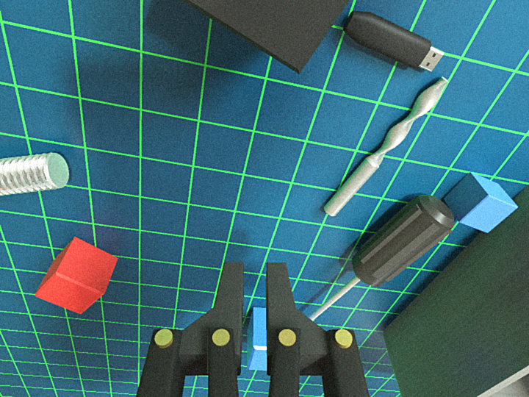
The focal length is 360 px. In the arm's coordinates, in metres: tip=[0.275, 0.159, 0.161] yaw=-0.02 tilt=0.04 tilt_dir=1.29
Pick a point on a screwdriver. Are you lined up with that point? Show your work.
Screwdriver: pixel (397, 244)
Where the gripper would land: (254, 167)
Offset right in the image ≈ 0.072 m
Offset up in the image ≈ -0.033 m
Image right, in the arm's axes = (cos(yaw), sin(yaw)) = (cos(-0.02), sin(-0.02)) = (1.000, -0.020)
Image up, in the arm's axes = (-sin(yaw), cos(yaw)) = (0.020, 1.000)
Move = offset right · image right + offset up · image up = 0.072 · (1.000, -0.020) + (-0.033) · (0.020, 1.000) = (0.071, -0.034) m
Target = tip + move = (0.275, 0.159) + (0.071, -0.034) = (0.346, 0.125) m
Length of the move = √(0.071² + (-0.034)²) = 0.079 m
Lined up (within 0.02 m)? 0.079 ≥ 0.02, so no
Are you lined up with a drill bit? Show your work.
Drill bit: pixel (389, 142)
Where the gripper would land: (254, 167)
Offset right in the image ≈ 0.059 m
Offset up in the image ≈ 0.017 m
Image right, in the arm's axes = (cos(yaw), sin(yaw)) = (cos(-0.02), sin(-0.02)) = (1.000, -0.020)
Image up, in the arm's axes = (-sin(yaw), cos(yaw)) = (0.020, 1.000)
Move = offset right · image right + offset up · image up = 0.059 · (1.000, -0.020) + 0.017 · (0.020, 1.000) = (0.059, 0.016) m
Target = tip + move = (0.275, 0.159) + (0.059, 0.016) = (0.334, 0.175) m
Length of the move = √(0.059² + 0.016²) = 0.061 m
Lined up (within 0.02 m)? 0.061 ≥ 0.02, so no
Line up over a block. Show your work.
Block: pixel (479, 203)
Where the gripper would land: (254, 167)
Offset right in the image ≈ 0.102 m
Offset up in the image ≈ -0.006 m
Image right, in the arm's axes = (cos(yaw), sin(yaw)) = (cos(-0.02), sin(-0.02)) = (1.000, -0.020)
Image up, in the arm's axes = (-sin(yaw), cos(yaw)) = (0.020, 1.000)
Move = offset right · image right + offset up · image up = 0.102 · (1.000, -0.020) + (-0.006) · (0.020, 1.000) = (0.102, -0.008) m
Target = tip + move = (0.275, 0.159) + (0.102, -0.008) = (0.377, 0.151) m
Length of the move = √(0.102² + (-0.008)²) = 0.102 m
Lined up before moving (within 0.02 m)? 0.102 ≥ 0.02, so no
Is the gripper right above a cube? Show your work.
Cube: pixel (77, 276)
Where the gripper would land: (254, 167)
Offset right in the image ≈ -0.091 m
Offset up in the image ≈ -0.053 m
Image right, in the arm's axes = (cos(yaw), sin(yaw)) = (cos(-0.02), sin(-0.02)) = (1.000, -0.020)
Image up, in the arm's axes = (-sin(yaw), cos(yaw)) = (0.020, 1.000)
Move = offset right · image right + offset up · image up = -0.091 · (1.000, -0.020) + (-0.053) · (0.020, 1.000) = (-0.092, -0.051) m
Target = tip + move = (0.275, 0.159) + (-0.092, -0.051) = (0.183, 0.108) m
Length of the move = √((-0.092)² + (-0.051)²) = 0.105 m
Lined up (within 0.02 m)? 0.105 ≥ 0.02, so no
